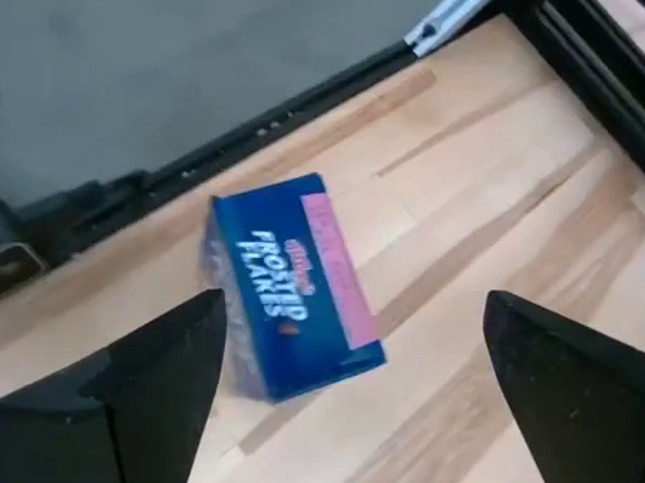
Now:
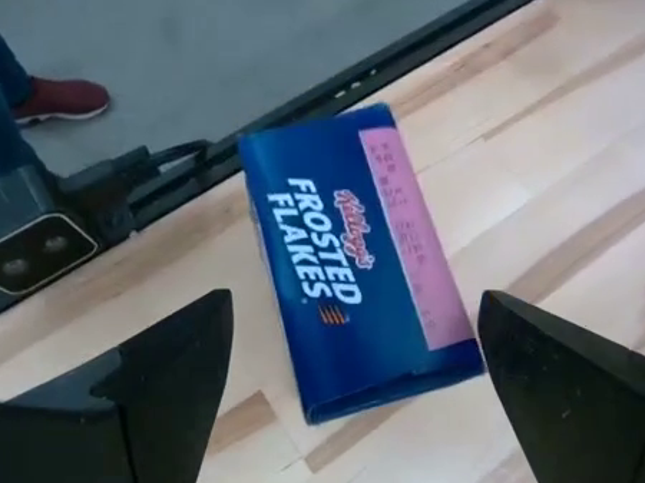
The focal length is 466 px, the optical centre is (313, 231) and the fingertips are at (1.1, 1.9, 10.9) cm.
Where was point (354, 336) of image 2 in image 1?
[301, 342]
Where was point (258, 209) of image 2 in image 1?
[229, 253]
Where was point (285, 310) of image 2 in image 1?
[252, 326]
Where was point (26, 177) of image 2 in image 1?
out of view
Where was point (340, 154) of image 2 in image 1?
[288, 212]
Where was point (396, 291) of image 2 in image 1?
[328, 310]
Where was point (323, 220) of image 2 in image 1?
[278, 261]
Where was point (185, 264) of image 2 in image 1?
[127, 282]
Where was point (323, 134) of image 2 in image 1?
[276, 198]
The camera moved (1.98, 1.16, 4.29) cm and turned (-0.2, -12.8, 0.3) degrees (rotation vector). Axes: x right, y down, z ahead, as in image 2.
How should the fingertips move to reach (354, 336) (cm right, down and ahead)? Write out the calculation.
Match in image 1: (301, 342)
Lens distortion: small
Corrected for the turn = (301, 342) rotated by (0.2, 12.8, -0.3) degrees = (407, 342)
Disparity in x = 407 - 354 = 53 px
Pixels from centre = 407 - 313 = 94 px
Depth = (focal length × move right - pixels from centre × move ahead) / disparity = (466 × 1.98 - 94 × 4.29) / 53 = (922.68 - 403.26) / 53 = 519.42 / 53 = 9.8 cm
Right of the camera = (x - centre x) × depth / focal length = (354 - 313) × 9.8 / 466 = 0.9 cm
Down from the camera = (y - centre y) × depth / focal length = (336 - 231) × 9.8 / 466 = 2.2 cm
From the fingertips = (right, down, depth) - fingertips = (0.9, 2.2, 9.8) - (1.1, 1.9, 10.9) = (-0.2, 0.3, -1.1) cm
Between the fingers? yes
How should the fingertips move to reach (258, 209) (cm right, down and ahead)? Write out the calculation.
Match in image 1: (229, 253)
Lens distortion: small
Corrected for the turn = (229, 253) rotated by (0.2, 12.8, -0.3) degrees = (334, 251)
Disparity in x = 334 - 258 = 76 px
Pixels from centre = 334 - 313 = 21 px
Depth = (focal length × move right - pixels from centre × move ahead) / disparity = (466 × 1.98 - 21 × 4.29) / 76 = (922.68 - 90.09) / 76 = 832.59 / 76 = 11.0 cm
Right of the camera = (x - centre x) × depth / focal length = (258 - 313) × 11.0 / 466 = -1.3 cm
Down from the camera = (y - centre y) × depth / focal length = (209 - 231) × 11.0 / 466 = -0.5 cm
From the fingertips = (right, down, depth) - fingertips = (-1.3, -0.5, 11.0) - (1.1, 1.9, 10.9) = (-2.4, -2.4, 0.1) cm
Between the fingers? no
